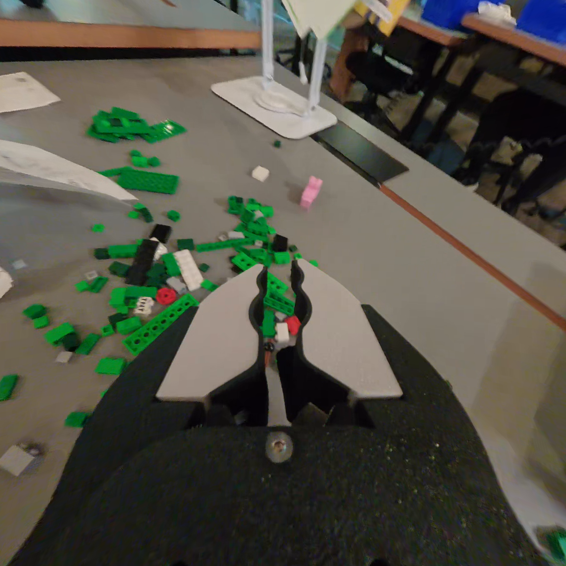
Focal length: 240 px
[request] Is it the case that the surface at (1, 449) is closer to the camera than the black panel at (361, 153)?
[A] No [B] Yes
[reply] [B]
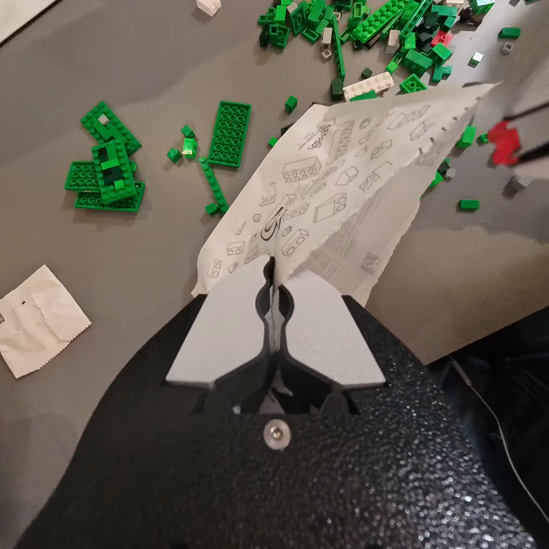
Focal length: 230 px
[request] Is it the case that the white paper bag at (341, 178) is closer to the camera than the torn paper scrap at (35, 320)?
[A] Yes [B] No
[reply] [A]
